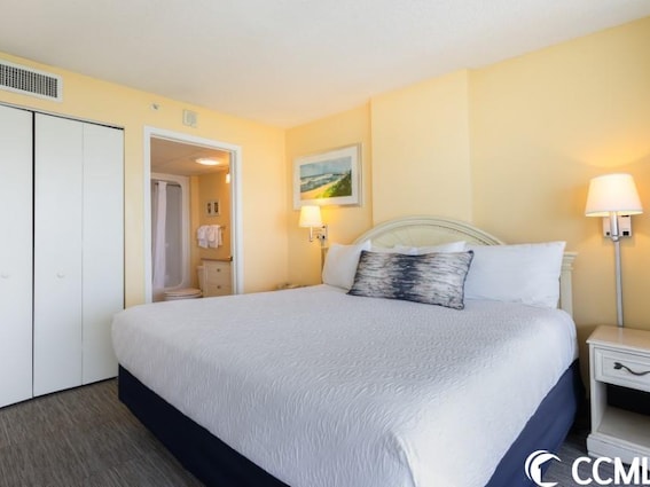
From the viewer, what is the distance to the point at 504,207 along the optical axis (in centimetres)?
275

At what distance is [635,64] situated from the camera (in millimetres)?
2240

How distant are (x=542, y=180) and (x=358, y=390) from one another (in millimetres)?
2279

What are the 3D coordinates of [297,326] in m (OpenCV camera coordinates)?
(-0.13, 0.40, 1.73)

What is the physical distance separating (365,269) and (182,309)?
1.28 m

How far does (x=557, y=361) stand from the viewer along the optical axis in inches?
68.7

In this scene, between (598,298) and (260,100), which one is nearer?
(598,298)

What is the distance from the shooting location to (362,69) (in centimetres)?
279

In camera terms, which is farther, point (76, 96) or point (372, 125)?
point (372, 125)

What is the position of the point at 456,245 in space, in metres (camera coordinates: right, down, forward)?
(0.91, 0.02, 2.53)

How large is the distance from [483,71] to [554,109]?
0.62 metres

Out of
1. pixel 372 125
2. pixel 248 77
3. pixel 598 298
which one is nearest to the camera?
pixel 598 298

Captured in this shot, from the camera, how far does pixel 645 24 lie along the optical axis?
2.21 metres

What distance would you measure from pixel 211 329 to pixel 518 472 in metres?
1.32

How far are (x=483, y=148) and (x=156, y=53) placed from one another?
8.22 ft

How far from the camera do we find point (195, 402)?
1384 mm

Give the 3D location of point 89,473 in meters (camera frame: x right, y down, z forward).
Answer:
(-1.15, 1.13, 1.72)

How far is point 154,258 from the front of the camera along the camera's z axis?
5459 millimetres

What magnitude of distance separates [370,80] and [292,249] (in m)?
2.04

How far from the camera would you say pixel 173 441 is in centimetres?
161

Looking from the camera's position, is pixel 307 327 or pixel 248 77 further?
pixel 248 77

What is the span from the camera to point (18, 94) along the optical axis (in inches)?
96.6

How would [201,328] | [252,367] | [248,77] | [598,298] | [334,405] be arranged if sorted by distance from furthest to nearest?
[248,77], [598,298], [201,328], [252,367], [334,405]
